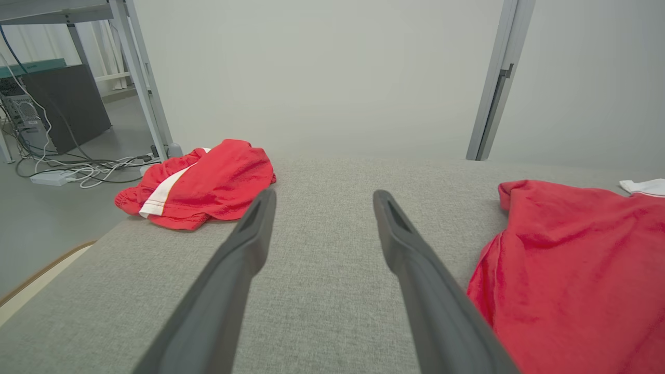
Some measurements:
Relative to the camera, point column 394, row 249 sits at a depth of 8.0 centimeters.
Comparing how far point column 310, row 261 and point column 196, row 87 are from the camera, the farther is point column 196, row 87.
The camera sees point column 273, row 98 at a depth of 75.0 centimeters.
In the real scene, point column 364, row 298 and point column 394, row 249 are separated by 15.3 centimeters, point to point.
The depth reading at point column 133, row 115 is 207.0 centimeters.
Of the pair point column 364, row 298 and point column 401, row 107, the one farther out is point column 401, row 107.
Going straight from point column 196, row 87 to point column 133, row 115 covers 181.8 centimeters.
